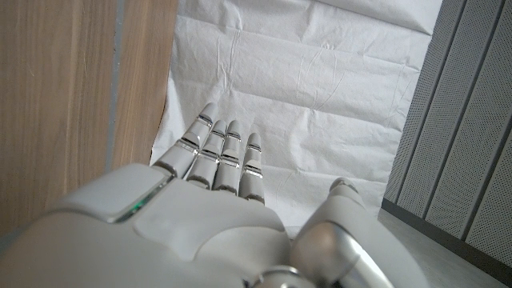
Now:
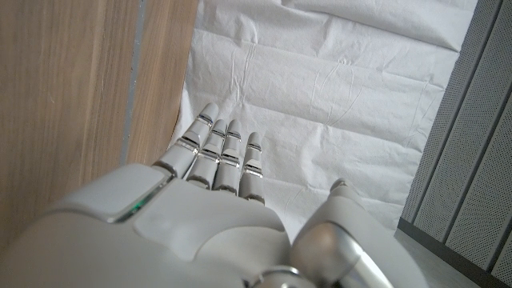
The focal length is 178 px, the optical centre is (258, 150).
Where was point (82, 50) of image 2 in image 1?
[61, 22]
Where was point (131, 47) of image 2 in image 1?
[113, 26]
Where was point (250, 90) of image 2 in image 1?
[237, 76]
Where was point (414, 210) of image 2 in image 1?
[397, 190]
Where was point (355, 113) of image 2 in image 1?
[339, 96]
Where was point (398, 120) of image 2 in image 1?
[379, 102]
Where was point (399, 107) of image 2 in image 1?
[380, 89]
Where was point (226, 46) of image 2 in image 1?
[210, 33]
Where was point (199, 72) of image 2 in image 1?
[184, 59]
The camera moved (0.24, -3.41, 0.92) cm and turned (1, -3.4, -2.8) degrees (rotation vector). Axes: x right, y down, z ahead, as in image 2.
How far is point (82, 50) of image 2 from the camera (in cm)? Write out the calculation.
Match in image 1: (61, 22)
Lens distortion: small, but non-square pixels can throw off triangulation
Depth by eye ≈ 22.1 cm
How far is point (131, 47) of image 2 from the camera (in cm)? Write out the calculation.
Match in image 1: (113, 26)
Lens distortion: small, but non-square pixels can throw off triangulation
Depth by eye ≈ 30.3 cm
